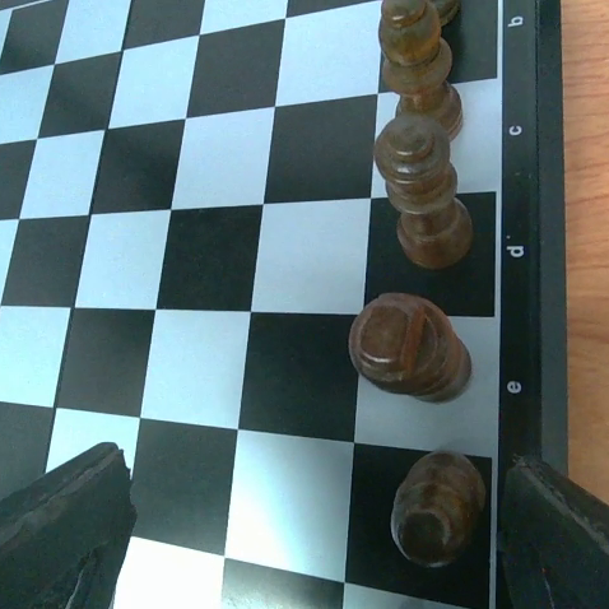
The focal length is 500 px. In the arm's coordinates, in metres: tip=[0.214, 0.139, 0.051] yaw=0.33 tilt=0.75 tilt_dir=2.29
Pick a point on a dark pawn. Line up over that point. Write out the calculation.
Dark pawn: pixel (407, 348)
Spot straight below the gripper: (357, 468)
Offset right in the image ≈ 0.022 m
Offset up in the image ≈ 0.020 m
Image right, in the arm's axes = (cos(yaw), sin(yaw)) = (cos(0.33), sin(0.33)) = (0.946, 0.324)
Image up, in the arm's axes = (-sin(yaw), cos(yaw)) = (-0.324, 0.946)
Move = offset right × image right + offset up × image up = 0.022 × (0.946, 0.324) + 0.020 × (-0.324, 0.946) = (0.014, 0.026) m
New position = tip + move = (0.214, 0.139) + (0.014, 0.026) = (0.228, 0.165) m
Length of the move = √(0.014² + 0.026²) = 0.030 m
Lined up already (within 0.02 m)? 0.030 ≥ 0.02, so no
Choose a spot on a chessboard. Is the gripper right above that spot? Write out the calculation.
Chessboard: pixel (152, 217)
Spot straight below the gripper: (357, 468)
Offset right in the image ≈ -0.066 m
Offset up in the image ≈ 0.072 m
Image right, in the arm's axes = (cos(yaw), sin(yaw)) = (cos(0.33), sin(0.33)) = (0.946, 0.324)
Image up, in the arm's axes = (-sin(yaw), cos(yaw)) = (-0.324, 0.946)
Move = offset right × image right + offset up × image up = -0.066 × (0.946, 0.324) + 0.072 × (-0.324, 0.946) = (-0.086, 0.047) m
New position = tip + move = (0.214, 0.139) + (-0.086, 0.047) = (0.128, 0.186) m
Length of the move = √((-0.086)² + 0.047²) = 0.098 m
Lined up (within 0.02 m)? 0.098 ≥ 0.02, so no
